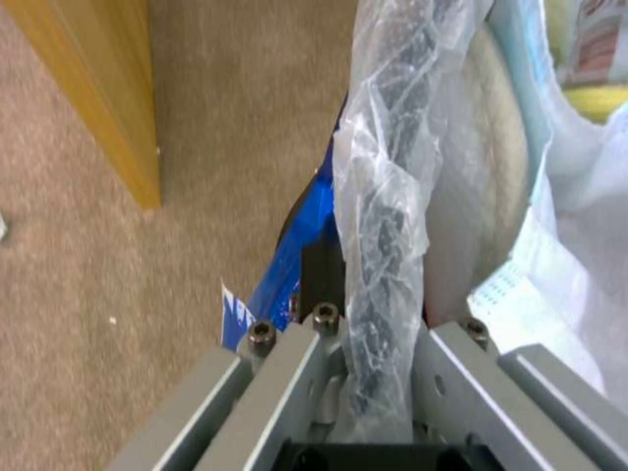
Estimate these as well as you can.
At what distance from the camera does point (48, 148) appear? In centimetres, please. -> about 42.7 centimetres
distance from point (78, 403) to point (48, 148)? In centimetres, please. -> about 25.9 centimetres
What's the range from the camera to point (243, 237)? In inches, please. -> about 16.8 inches
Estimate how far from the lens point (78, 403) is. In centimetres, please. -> about 35.5 centimetres
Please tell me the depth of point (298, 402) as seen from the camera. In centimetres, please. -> about 7.9 centimetres
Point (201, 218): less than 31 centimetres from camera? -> no
